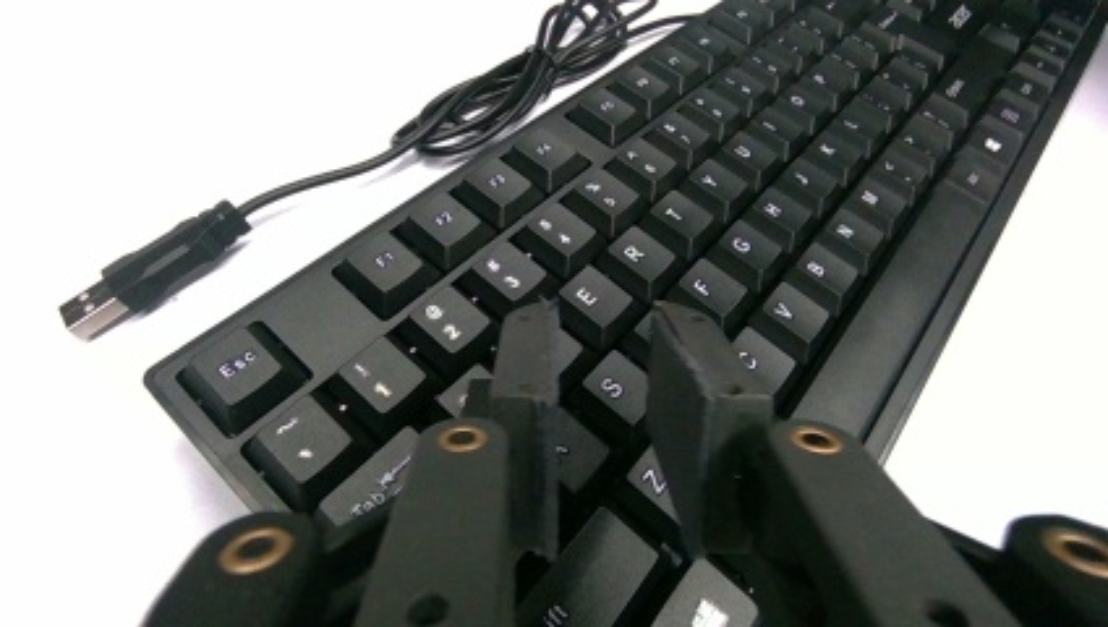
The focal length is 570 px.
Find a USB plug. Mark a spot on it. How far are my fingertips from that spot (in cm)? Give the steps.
Where the fingertips would meet: at (602, 351), depth ≈ 11.4 cm
USB plug: at (160, 267), depth ≈ 13.8 cm
Forward = object depth − fingertip depth = 13.8 − 11.4 = 2.4 cm
Right of the fingertips ≈ -10.6 cm
Down from the fingertips ≈ -1.9 cm
Straight-line distance = √(forward² + right² + down²) = √(2.4² + (-10.6)² + (-1.9)²) = 11.0 cm
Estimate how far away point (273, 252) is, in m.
0.156
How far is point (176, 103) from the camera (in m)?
0.186
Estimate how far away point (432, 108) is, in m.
0.189
